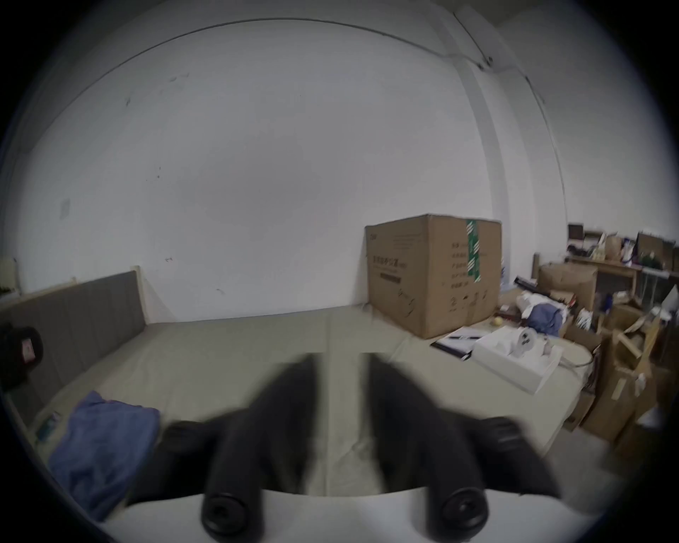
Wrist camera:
Q: Compute the norm of the vector from the surface at [213, 280] to the surface at [192, 214]. Roughly is fine.
A: Approximately 0.42 m
Q: Compute the norm of the vector from the surface at [215, 188] to the surface at [414, 290]. Roughly is fine.
A: Approximately 1.19 m
Q: Compute the norm of the vector from the surface at [309, 266] to the surface at [473, 269]. Roughly is fine.
A: Approximately 0.88 m
Q: What's the distance to the surface at [192, 214] from the camera position? Roughly is fine.
A: Approximately 0.95 m
Q: Looking from the camera, how much further away is the surface at [213, 280] than the surface at [473, 269]? Roughly is fine.
A: Approximately 0.27 m
Q: Distance of the surface at [462, 123] from the lens? Roughly is fine.
A: Approximately 1.36 m
Q: Which of the surface at [414, 290] and the surface at [309, 266] is the camera farther from?
A: The surface at [309, 266]
